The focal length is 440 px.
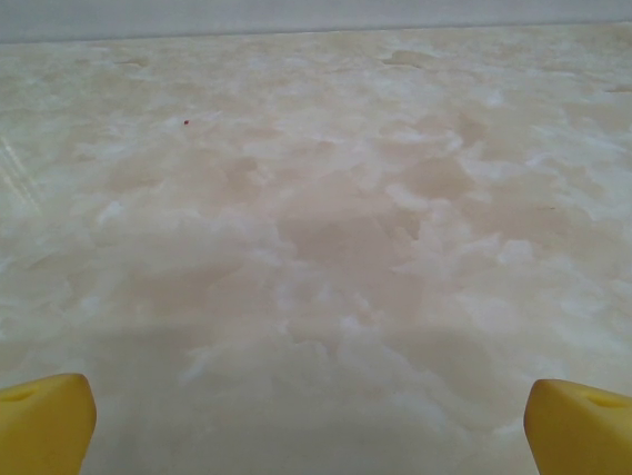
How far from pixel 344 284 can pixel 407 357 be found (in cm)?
4.2

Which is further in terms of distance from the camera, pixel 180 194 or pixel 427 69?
pixel 427 69

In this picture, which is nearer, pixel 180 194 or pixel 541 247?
pixel 541 247

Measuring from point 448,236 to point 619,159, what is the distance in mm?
128

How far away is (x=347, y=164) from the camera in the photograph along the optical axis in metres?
0.254

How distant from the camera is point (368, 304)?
0.619ft

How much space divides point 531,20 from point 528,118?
0.673 ft

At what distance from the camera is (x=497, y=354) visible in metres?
0.173

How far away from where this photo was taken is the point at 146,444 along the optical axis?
0.149m

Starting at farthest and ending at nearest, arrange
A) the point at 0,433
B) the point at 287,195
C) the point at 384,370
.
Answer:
the point at 287,195, the point at 384,370, the point at 0,433

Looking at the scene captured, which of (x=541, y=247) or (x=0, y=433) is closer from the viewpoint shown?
(x=0, y=433)

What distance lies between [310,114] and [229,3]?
0.185 m

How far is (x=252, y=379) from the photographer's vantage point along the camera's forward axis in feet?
0.541

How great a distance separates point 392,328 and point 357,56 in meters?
0.247

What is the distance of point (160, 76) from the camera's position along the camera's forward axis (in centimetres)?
32.8

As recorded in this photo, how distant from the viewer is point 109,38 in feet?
1.295

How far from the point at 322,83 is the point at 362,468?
256 mm

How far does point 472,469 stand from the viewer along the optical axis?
14.4cm

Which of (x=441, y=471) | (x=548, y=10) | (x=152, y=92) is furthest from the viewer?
(x=548, y=10)

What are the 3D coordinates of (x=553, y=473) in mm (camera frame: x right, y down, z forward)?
(47, 46, 86)

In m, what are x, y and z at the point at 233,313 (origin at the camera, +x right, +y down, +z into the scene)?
(-0.035, 0.032, 0.185)

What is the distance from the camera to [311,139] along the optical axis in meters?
0.270

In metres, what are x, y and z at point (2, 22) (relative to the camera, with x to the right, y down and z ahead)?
(-0.287, -0.196, 0.390)
